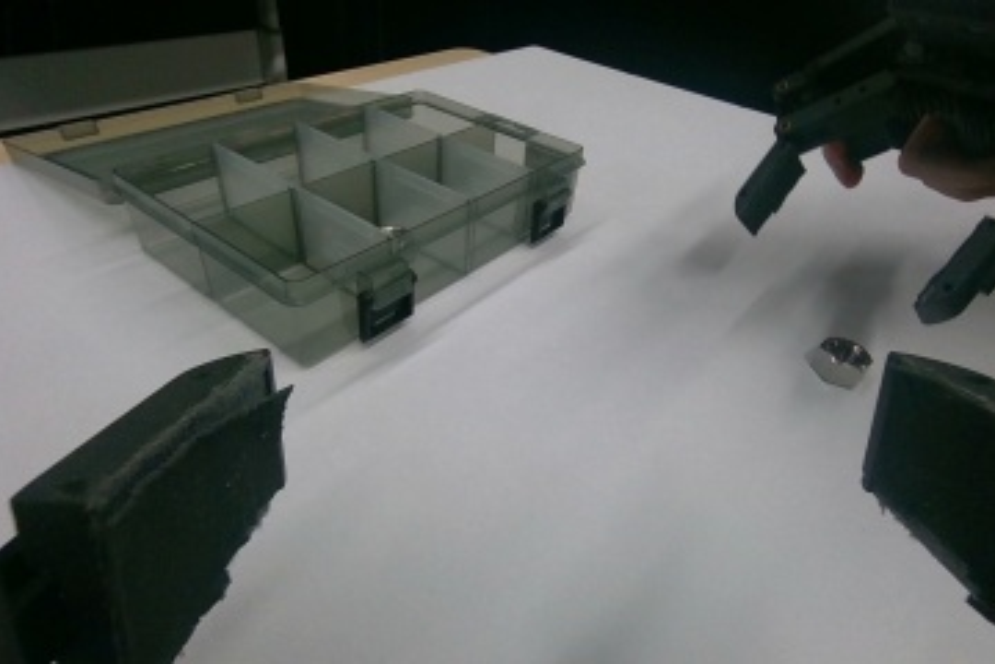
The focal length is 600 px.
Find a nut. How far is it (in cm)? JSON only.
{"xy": [836, 363], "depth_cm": 26.0}
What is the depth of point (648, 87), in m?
0.586
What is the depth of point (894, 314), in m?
0.317
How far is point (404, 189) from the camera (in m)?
0.294
